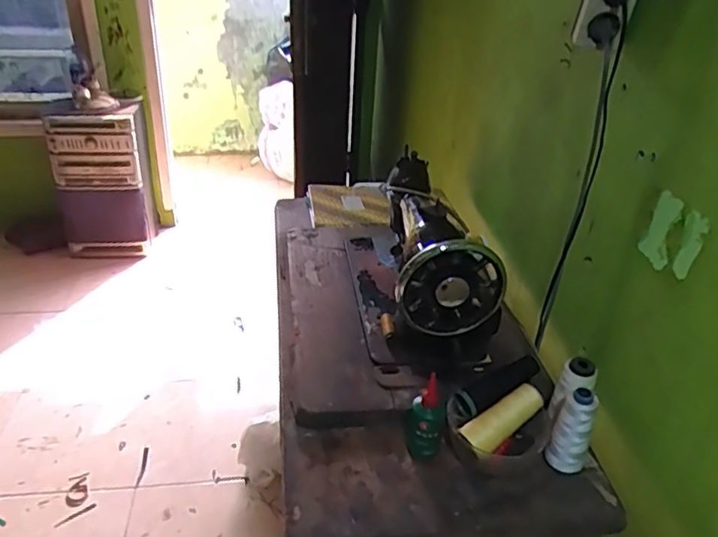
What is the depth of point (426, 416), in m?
0.711
